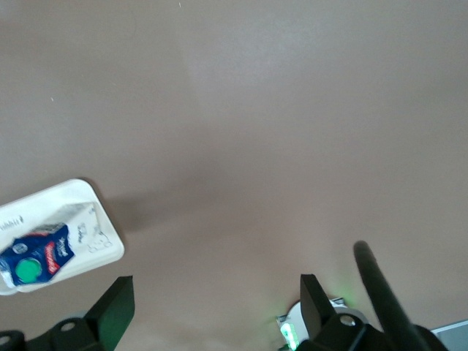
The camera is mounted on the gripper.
The green cap at (x=28, y=270) width? Reply in plain English.
Answer: To grasp the green cap at (x=28, y=270), the gripper must open about 3.6 cm.
